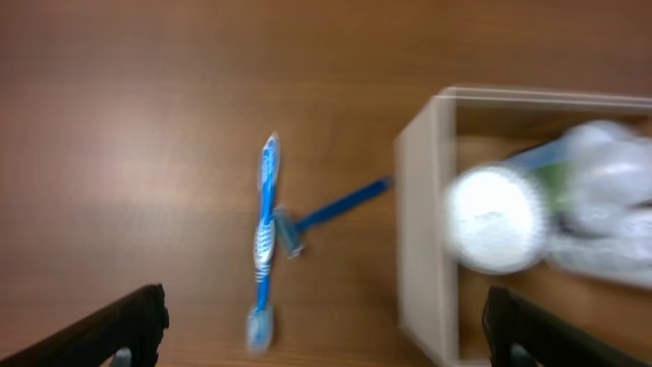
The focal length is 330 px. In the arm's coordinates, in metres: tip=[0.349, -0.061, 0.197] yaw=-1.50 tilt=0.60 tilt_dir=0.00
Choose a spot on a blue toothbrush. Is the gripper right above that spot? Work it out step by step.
Blue toothbrush: at (261, 316)
Going straight down, the gripper lands at: (314, 252)
Gap right in the picture ≈ -0.047 m
Gap up in the picture ≈ -0.056 m
Picture right, in the arm's axes = (cos(yaw), sin(yaw)) = (cos(-1.50), sin(-1.50)) = (0.071, -0.997)
Picture up, in the arm's axes = (-sin(yaw), cos(yaw)) = (0.997, 0.071)
Move = gap right × picture right + gap up × picture up = -0.047 × (0.071, -0.997) + (-0.056) × (0.997, 0.071) = (-0.059, 0.043) m
Target = tip + move = (0.349, -0.061) + (-0.059, 0.043) = (0.290, -0.018) m
Distance to move = √((-0.059)² + 0.043²) = 0.073 m
Lined up (within 0.02 m)? 0.073 ≥ 0.02, so no
